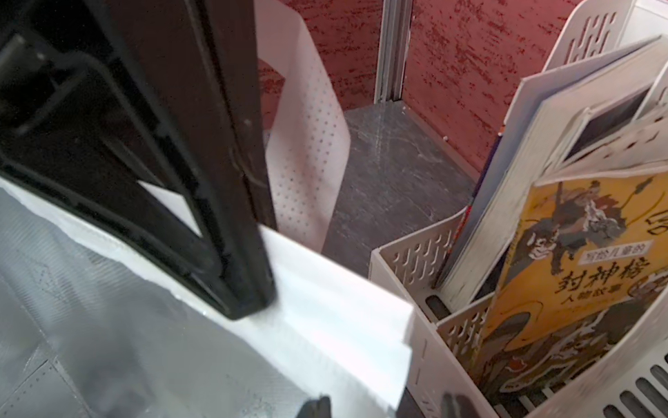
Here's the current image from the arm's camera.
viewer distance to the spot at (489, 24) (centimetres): 55.4
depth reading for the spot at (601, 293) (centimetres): 32.5
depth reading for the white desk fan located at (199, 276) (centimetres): white desk fan not visible
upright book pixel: (586, 272)
